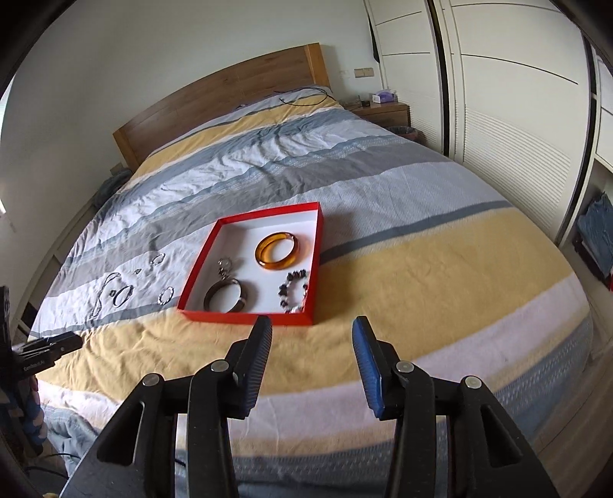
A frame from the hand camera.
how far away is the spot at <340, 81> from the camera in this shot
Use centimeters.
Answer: 151.3
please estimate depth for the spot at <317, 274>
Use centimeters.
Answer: 31.2
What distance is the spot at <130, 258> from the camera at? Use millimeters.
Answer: 514
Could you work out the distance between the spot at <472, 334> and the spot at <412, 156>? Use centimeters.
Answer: 45.5
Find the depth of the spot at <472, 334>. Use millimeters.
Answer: 210
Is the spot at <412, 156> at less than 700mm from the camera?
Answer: Yes.
